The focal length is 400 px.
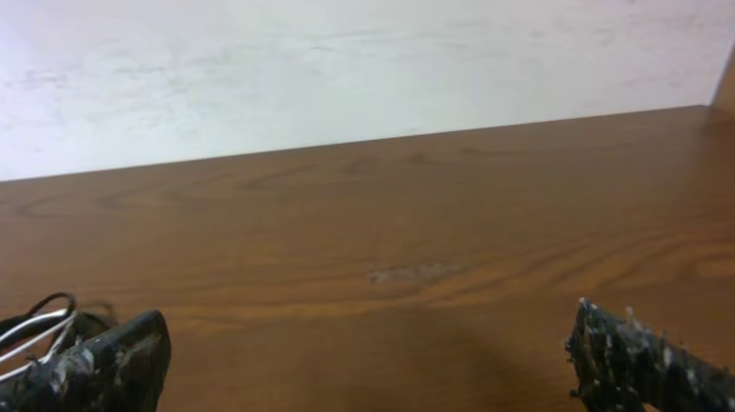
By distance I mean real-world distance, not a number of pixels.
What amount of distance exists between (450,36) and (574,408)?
445 millimetres

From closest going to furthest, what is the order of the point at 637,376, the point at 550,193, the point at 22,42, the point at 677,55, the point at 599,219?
the point at 637,376 < the point at 599,219 < the point at 550,193 < the point at 22,42 < the point at 677,55

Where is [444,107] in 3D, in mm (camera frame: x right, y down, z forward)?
(109, -141, 574)

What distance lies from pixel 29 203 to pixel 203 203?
26.4cm

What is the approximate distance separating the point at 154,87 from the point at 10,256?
26.4 centimetres

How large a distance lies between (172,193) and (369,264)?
306 mm

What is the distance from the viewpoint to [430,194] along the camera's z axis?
457mm

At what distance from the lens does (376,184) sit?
0.488 m

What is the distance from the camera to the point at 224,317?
0.332m

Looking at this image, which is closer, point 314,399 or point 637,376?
point 637,376

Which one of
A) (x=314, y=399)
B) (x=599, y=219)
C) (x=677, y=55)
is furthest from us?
(x=677, y=55)

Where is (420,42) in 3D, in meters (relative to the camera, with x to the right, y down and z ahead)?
(0.070, -0.214, 0.527)

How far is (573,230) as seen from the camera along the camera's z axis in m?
0.380

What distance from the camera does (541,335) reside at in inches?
11.27

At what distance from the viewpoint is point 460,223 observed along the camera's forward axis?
0.407 metres

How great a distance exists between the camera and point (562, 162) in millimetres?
490

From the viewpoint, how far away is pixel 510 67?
0.548 m

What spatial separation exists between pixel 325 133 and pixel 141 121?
26.0 centimetres

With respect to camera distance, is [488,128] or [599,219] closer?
[599,219]

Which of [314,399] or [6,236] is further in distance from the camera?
[6,236]

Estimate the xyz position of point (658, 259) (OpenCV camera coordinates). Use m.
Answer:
(0.244, 0.045, 0.337)

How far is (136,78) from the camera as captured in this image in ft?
1.749

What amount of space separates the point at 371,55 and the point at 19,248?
47.9cm
